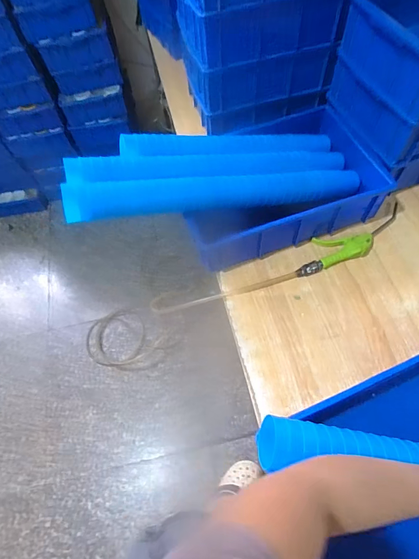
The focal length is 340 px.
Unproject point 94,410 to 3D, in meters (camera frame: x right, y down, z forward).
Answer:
(-0.442, 0.502, 1.309)

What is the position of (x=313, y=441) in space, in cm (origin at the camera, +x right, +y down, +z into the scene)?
(12.8, 19.8, 41.8)

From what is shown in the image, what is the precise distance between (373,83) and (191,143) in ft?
1.186

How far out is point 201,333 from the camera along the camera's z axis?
141.4 centimetres

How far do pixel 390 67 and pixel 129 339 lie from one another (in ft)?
4.022

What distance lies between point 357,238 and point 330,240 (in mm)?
51

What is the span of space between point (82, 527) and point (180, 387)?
545mm

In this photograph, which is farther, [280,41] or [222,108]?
[222,108]

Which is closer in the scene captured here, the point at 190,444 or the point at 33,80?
the point at 190,444

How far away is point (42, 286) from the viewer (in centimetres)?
159.2

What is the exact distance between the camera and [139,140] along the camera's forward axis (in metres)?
0.635

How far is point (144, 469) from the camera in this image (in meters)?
1.207

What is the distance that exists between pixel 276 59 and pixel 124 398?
120.1 cm

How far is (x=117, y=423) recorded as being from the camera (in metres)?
1.280

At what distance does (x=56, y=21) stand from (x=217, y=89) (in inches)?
35.35

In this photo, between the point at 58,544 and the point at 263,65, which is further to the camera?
the point at 58,544

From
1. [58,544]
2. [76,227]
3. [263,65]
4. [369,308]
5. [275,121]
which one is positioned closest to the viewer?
[369,308]

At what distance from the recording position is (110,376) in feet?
4.515

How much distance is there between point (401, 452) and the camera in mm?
435

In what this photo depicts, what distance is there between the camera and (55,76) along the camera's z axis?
1345mm

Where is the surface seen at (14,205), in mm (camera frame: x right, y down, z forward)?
(-974, -369, 1700)

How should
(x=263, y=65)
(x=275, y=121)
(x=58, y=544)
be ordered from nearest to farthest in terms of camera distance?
(x=263, y=65) < (x=275, y=121) < (x=58, y=544)

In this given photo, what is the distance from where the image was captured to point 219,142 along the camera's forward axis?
0.702m
